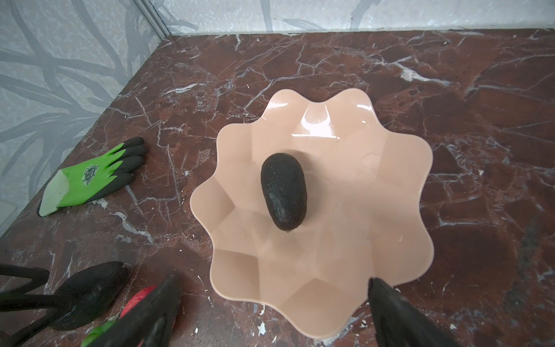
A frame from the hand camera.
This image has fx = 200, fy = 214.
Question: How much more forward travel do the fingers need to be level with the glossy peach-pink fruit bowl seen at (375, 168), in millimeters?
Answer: 143 millimeters

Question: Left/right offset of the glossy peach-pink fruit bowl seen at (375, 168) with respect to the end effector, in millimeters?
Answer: right: 125 millimeters

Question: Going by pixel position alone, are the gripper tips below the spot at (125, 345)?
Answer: no

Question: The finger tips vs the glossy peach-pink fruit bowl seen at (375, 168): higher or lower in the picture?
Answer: lower

